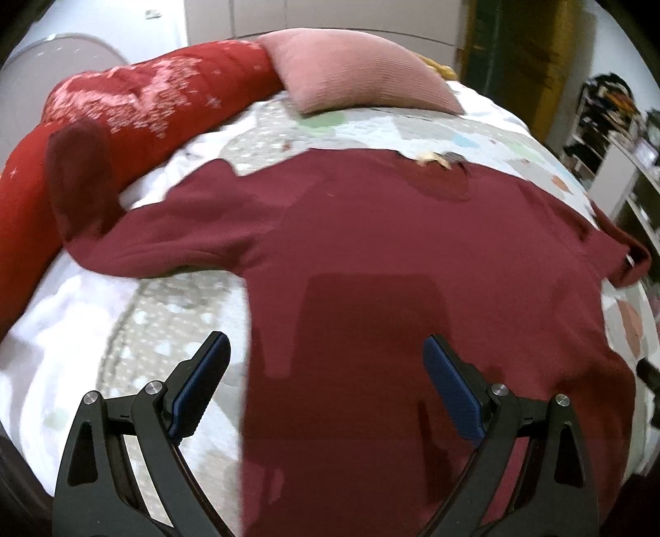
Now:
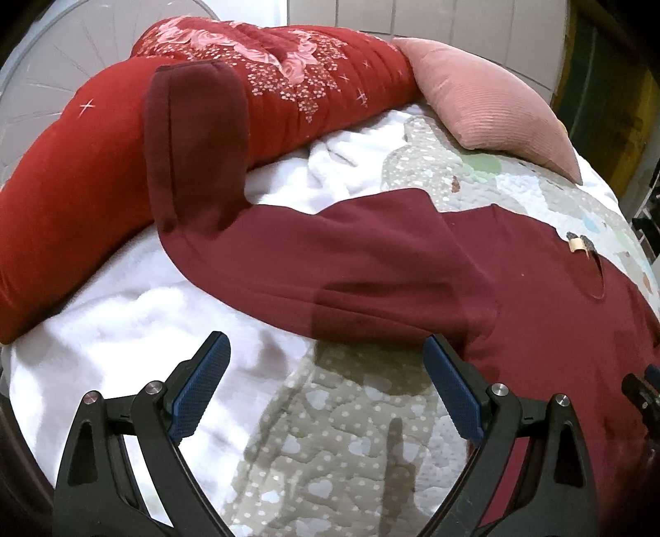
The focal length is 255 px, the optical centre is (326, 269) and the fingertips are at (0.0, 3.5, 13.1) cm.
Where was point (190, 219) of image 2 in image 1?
[83, 229]
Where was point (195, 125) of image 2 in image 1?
[76, 169]
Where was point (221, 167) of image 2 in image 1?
[97, 191]
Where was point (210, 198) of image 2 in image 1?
[94, 213]
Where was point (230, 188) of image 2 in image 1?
[106, 203]
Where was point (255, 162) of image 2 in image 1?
[124, 180]
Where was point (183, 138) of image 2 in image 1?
[70, 179]
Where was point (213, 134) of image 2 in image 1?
[87, 171]
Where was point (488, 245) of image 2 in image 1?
[294, 181]
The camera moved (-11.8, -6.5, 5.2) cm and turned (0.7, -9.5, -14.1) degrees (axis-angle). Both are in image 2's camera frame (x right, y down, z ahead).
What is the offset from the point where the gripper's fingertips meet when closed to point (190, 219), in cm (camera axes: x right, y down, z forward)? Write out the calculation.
Same point in image 1: (83, 229)
Lens distortion: too large to triangulate
Depth by eye ≈ 18.0 cm
Right of the camera ≈ -10.8 cm
Down from the camera ≈ -4.0 cm
Offset = (right, down, depth) − fingertips = (-10.8, -4.0, 18.0) − (0.0, 3.5, 13.1) = (-10.8, -7.5, 4.9) cm
Between the fingers? no
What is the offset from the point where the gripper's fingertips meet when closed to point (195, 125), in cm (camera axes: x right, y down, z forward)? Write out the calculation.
Same point in image 1: (76, 169)
Lens distortion: too large to triangulate
Depth by eye ≈ 15.5 cm
Right of the camera ≈ -10.1 cm
Down from the camera ≈ -11.1 cm
Offset = (right, down, depth) − fingertips = (-10.1, -11.1, 15.5) − (0.0, 3.5, 13.1) = (-10.1, -14.6, 2.4) cm
Between the fingers? no
